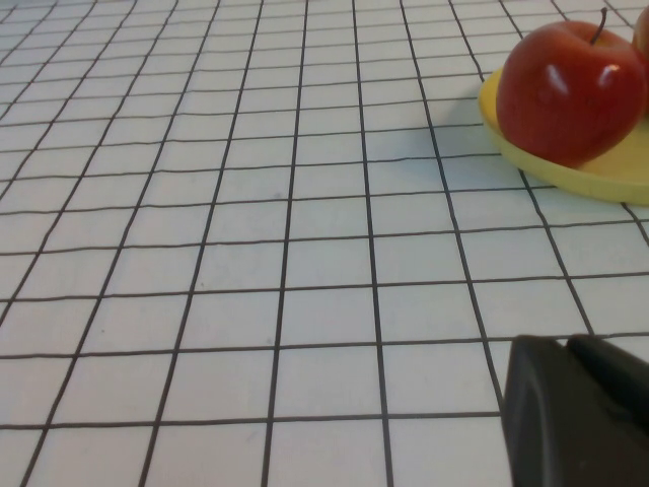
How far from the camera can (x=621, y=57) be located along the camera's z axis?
1.062ft

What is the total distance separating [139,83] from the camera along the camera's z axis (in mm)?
501

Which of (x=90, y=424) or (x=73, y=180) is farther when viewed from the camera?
(x=73, y=180)

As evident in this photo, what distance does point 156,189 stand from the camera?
0.394 meters

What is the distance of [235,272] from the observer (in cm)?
33.0

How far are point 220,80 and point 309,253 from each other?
0.230 m

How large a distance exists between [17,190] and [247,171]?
0.488 ft

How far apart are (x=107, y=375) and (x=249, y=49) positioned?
0.355 metres

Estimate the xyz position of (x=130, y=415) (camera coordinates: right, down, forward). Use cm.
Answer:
(-8.2, 7.1, 26.5)

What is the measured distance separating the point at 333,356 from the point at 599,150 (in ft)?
0.648

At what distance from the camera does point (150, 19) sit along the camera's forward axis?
0.601 meters

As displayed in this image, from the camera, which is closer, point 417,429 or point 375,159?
point 417,429

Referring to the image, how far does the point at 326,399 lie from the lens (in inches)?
10.39

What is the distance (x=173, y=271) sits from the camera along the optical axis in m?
0.333

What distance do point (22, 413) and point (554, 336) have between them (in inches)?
9.43

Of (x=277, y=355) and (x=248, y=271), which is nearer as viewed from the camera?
(x=277, y=355)

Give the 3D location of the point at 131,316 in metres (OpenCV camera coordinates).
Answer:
(-0.095, 0.033, 0.310)

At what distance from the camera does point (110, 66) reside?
1.729 ft

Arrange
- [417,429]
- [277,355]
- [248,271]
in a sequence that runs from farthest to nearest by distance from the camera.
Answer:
[248,271], [277,355], [417,429]

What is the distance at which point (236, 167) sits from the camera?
407mm

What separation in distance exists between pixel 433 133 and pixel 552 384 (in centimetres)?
34.5

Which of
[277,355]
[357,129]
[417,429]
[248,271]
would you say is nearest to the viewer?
[417,429]

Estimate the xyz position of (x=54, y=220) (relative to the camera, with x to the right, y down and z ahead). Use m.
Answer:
(-0.161, -0.019, 0.374)
